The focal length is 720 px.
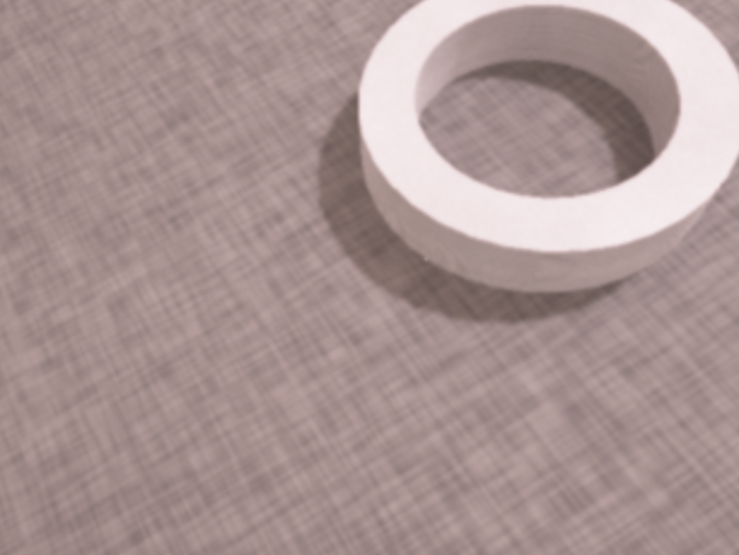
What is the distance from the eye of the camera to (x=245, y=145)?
250 mm

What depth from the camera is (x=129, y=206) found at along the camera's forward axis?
0.24 m

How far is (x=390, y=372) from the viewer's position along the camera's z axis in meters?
0.21

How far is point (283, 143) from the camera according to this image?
0.821 ft

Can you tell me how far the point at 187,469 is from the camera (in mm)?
195

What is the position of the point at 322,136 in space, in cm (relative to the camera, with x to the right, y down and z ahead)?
(-1.7, -4.9, 25.1)

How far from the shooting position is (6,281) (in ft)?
0.74

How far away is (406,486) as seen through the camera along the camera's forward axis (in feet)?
0.63

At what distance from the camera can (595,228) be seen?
0.20 m

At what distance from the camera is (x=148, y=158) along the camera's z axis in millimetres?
249

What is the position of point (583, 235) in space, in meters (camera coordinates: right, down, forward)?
(0.056, -0.011, 0.201)

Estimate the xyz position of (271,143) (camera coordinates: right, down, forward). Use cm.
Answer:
(-3.5, -4.7, 25.0)

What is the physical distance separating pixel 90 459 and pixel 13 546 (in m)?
0.03
